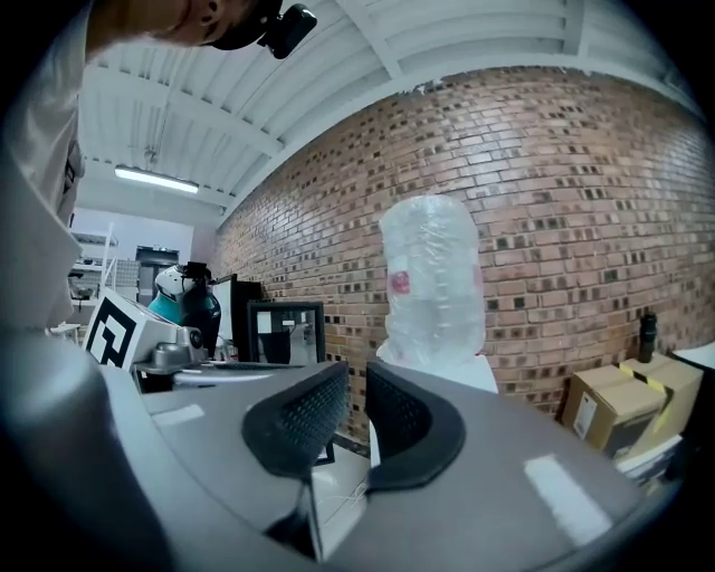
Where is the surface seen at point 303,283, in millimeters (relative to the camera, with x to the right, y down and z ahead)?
(-377, 2, 1122)

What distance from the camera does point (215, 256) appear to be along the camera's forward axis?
2.572 meters

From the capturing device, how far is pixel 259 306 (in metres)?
0.742

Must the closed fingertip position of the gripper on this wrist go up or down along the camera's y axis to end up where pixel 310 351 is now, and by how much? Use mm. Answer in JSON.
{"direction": "down", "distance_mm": 299}

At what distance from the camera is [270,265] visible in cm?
137.2

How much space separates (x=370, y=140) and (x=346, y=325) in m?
1.151

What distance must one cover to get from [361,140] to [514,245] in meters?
1.071

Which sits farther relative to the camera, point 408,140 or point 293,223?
point 293,223

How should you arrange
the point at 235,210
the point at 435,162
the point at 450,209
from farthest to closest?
the point at 235,210 > the point at 435,162 > the point at 450,209

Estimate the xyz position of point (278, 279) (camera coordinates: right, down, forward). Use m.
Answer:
(-0.646, -0.025, 1.294)

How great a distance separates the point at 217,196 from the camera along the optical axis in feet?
7.136

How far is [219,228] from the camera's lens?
2.543 meters

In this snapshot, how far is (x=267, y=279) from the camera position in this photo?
1396 mm

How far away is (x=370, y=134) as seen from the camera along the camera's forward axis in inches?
34.82

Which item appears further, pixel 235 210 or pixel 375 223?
pixel 235 210

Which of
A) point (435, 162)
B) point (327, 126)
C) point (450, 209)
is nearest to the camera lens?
point (450, 209)

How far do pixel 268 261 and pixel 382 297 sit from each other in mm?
1119

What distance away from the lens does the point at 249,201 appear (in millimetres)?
1788

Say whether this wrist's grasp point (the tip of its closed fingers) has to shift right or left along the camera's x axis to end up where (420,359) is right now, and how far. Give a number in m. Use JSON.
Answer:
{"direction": "right", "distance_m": 0.157}

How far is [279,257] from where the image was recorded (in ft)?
4.270

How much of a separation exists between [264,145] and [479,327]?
230.8 cm

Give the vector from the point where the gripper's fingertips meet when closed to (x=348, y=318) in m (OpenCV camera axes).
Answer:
(-0.050, 0.145, 0.806)

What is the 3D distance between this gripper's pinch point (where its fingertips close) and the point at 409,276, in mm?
307

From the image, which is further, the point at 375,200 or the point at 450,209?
the point at 375,200

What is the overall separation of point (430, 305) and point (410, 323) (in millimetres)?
64

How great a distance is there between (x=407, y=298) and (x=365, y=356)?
1.922 ft

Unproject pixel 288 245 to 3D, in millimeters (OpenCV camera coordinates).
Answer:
(-541, -293, 1240)
